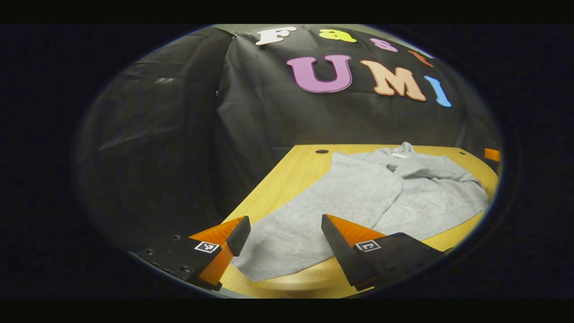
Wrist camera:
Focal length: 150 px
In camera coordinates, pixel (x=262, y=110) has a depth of twenty-five inches.
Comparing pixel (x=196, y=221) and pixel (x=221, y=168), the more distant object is pixel (x=221, y=168).
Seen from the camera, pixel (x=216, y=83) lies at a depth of twenty-two inches.
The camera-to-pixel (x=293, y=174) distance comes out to fifteen inches.
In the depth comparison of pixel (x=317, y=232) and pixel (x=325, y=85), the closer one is pixel (x=317, y=232).
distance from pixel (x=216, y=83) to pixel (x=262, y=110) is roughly twelve inches
